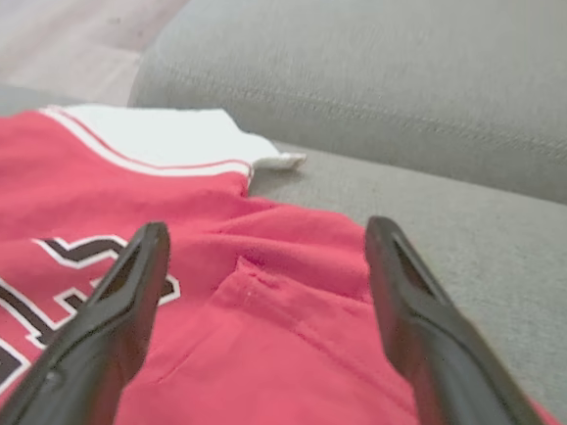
<question>Give the depth of the point at (185,179) relative to the camera. (in millimeters) Just the number.</question>
<answer>247</answer>
<question>Between the point at (554,286) and the point at (475,180), which is further from where the shot was taken?</question>
<answer>point at (475,180)</answer>
<question>Kindly provide the distance between the point at (214,142) and the point at (201,226). (in millimeters) Just the number.</question>
<answer>95</answer>
<question>700 mm — is the point at (214,142) closer than that to the camera?</question>
<answer>Yep.</answer>
<question>Which one's nearer, the point at (494,151) or the point at (201,226)?</question>
<answer>point at (201,226)</answer>
<question>The point at (494,151) from the point at (554,286), distance, in millimeters? Just the number.</question>
<answer>210</answer>
<question>Could you work out the distance between the point at (185,179) and the point at (367,424), in millimeters? Just the number.</question>
<answer>146</answer>
